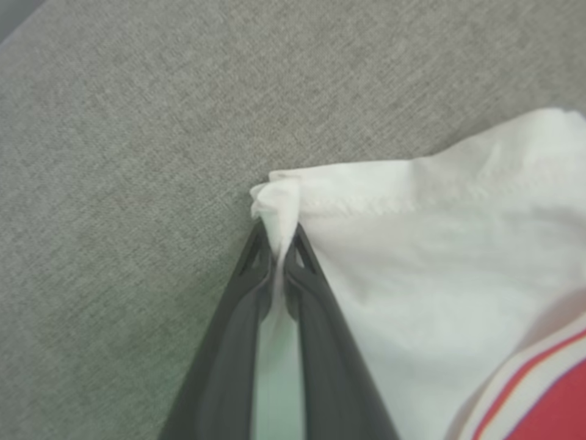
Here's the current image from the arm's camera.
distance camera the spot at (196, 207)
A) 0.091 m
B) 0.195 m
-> A
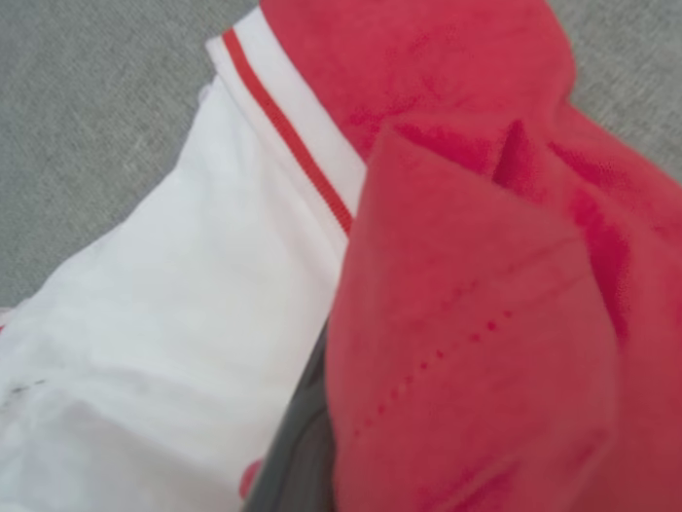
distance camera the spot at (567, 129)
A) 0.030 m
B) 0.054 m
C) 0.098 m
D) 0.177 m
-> C
